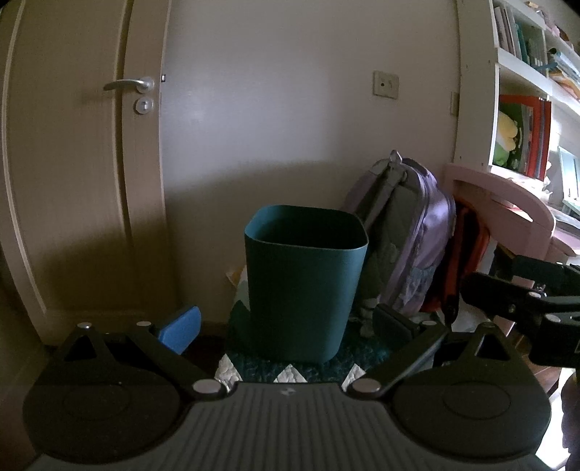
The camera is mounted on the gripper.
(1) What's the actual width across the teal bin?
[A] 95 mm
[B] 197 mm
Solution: [B] 197 mm
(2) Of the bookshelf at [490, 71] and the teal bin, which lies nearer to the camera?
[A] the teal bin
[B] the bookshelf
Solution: [A] the teal bin
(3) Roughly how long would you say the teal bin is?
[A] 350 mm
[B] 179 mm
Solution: [A] 350 mm
